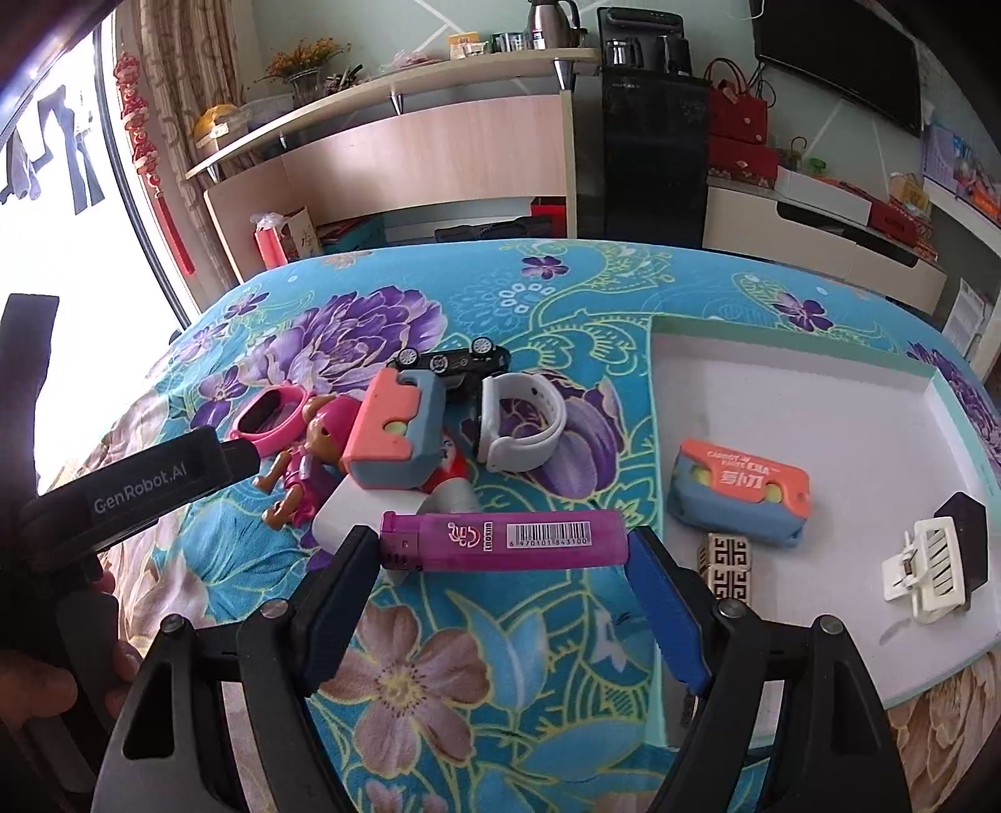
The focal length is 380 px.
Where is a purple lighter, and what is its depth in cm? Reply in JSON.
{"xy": [547, 540], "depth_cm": 11.3}
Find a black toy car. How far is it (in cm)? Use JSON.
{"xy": [460, 371], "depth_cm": 21.4}
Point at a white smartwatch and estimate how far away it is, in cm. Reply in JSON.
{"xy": [498, 453], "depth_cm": 17.8}
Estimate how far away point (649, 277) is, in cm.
29.6
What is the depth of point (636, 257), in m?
0.322
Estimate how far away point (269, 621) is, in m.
0.065
